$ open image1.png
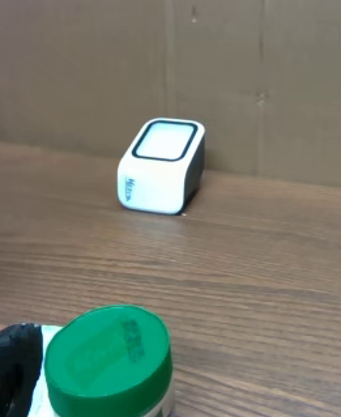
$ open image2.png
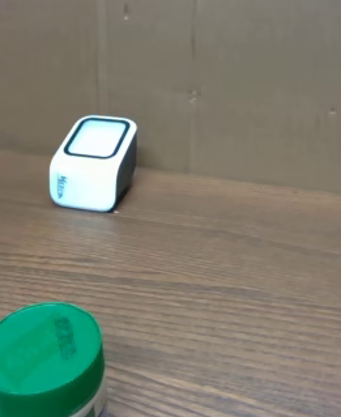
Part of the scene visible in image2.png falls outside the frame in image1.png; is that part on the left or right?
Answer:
right
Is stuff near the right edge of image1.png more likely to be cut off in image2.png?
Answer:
no
